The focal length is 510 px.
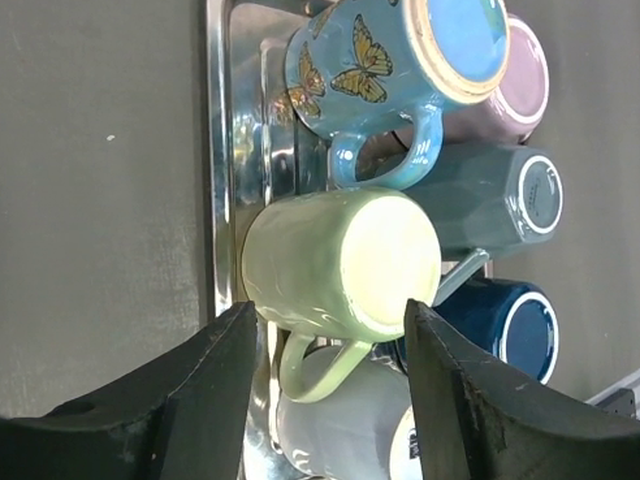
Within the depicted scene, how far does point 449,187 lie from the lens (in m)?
0.312

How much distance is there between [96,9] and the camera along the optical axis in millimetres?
267

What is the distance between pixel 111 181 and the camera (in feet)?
0.881

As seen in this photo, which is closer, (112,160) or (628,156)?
(112,160)

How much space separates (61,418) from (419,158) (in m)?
0.232

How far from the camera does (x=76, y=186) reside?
0.848ft

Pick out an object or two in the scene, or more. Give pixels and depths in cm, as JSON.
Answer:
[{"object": "silver metal tray", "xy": [221, 132], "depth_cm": 29.7}, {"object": "pale green mug", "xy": [345, 262], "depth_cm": 24.3}]

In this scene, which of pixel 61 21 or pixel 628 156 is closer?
pixel 61 21

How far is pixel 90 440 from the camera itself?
0.165 feet

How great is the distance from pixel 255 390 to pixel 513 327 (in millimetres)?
172

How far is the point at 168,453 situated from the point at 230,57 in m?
0.276

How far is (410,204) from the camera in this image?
271 millimetres

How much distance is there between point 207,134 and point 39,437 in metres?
0.272

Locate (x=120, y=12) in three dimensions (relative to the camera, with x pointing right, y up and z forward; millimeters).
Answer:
(-107, 122, 274)

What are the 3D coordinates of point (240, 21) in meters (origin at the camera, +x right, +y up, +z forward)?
(-0.049, 0.134, 0.313)

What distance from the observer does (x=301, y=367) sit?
312 millimetres

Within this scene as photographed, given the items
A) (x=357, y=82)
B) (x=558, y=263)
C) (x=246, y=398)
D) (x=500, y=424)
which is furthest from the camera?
(x=558, y=263)

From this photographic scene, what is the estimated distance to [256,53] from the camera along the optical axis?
0.319 m
